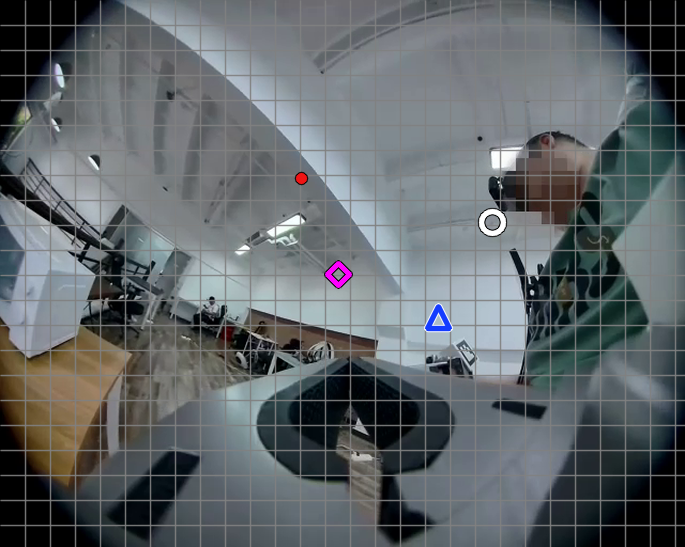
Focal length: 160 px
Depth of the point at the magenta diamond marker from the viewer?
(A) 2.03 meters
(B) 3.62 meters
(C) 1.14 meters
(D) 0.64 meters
(B) 3.62 meters
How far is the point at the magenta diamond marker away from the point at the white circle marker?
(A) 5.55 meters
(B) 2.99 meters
(B) 2.99 meters
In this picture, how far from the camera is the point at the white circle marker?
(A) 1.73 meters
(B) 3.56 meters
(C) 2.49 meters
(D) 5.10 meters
(A) 1.73 meters
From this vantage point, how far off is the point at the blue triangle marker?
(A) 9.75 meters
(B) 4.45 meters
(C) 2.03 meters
(C) 2.03 meters
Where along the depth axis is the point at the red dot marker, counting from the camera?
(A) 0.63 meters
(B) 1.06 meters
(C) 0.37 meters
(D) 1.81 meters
(B) 1.06 meters
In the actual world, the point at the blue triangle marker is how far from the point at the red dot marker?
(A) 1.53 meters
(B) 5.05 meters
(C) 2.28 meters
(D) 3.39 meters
(C) 2.28 meters
